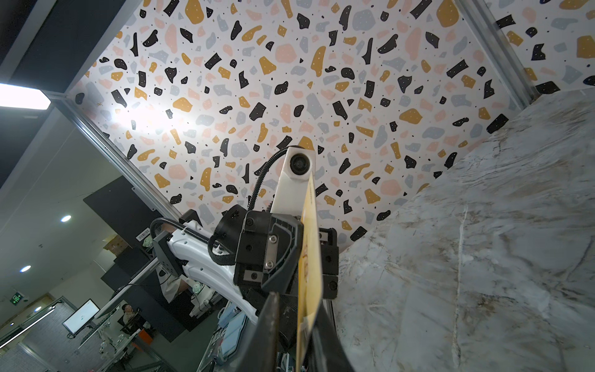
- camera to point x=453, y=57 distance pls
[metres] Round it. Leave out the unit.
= 0.58
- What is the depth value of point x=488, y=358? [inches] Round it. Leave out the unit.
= 10
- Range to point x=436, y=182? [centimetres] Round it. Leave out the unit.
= 57
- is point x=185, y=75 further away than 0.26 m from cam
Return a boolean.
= True
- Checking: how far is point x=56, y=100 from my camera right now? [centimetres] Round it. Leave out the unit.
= 65
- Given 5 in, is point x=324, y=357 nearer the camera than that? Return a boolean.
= True
